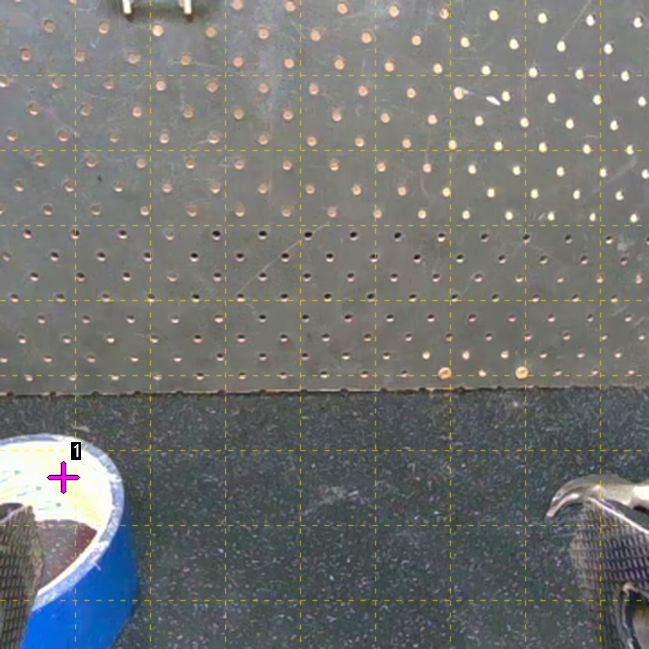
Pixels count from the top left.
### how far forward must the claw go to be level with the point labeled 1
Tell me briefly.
125 mm in the pointing direction.

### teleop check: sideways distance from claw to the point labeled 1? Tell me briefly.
Close to 112 mm left.

